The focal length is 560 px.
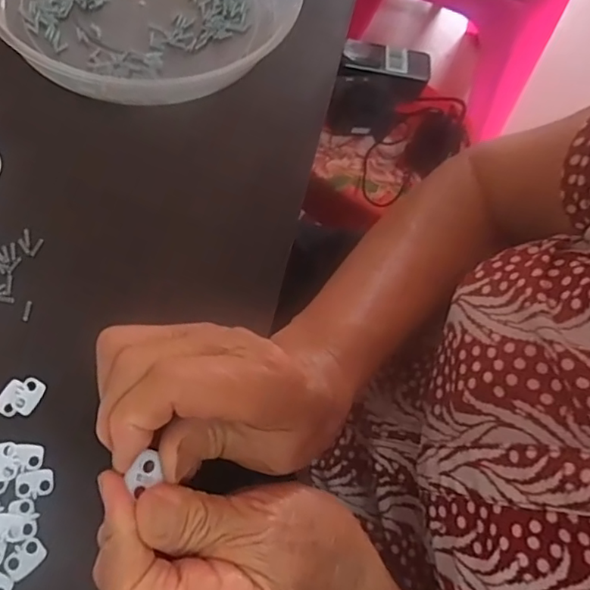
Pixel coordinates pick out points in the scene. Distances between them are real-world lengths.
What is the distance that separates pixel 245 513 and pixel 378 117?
2.262ft

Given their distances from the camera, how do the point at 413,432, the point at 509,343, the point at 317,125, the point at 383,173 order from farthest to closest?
the point at 383,173
the point at 317,125
the point at 413,432
the point at 509,343

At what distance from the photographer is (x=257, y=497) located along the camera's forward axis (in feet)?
0.760

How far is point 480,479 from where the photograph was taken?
28.1cm

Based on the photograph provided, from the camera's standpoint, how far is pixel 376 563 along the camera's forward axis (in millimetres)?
270

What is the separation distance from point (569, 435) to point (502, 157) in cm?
17.8

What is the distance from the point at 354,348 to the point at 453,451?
0.068 meters

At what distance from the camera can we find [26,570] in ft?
0.844

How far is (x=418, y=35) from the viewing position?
1630mm

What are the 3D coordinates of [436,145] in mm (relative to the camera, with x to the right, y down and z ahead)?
(186, -207, 803)

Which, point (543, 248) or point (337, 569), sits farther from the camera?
point (543, 248)

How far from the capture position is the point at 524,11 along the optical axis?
3.609 ft

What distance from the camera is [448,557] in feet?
0.976

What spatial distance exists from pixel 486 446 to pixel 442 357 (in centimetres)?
5.7

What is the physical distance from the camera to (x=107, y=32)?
39.3 centimetres

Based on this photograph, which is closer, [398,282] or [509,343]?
[509,343]

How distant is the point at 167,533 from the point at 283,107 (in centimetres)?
30.2

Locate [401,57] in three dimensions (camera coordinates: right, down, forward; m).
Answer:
(0.145, -0.343, 0.823)

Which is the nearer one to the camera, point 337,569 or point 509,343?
point 337,569

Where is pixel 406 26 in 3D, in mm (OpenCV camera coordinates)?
(303, -769, 1631)

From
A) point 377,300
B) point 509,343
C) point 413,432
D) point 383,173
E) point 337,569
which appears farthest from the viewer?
point 383,173

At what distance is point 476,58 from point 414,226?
1.388 metres

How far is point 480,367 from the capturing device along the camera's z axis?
0.287m
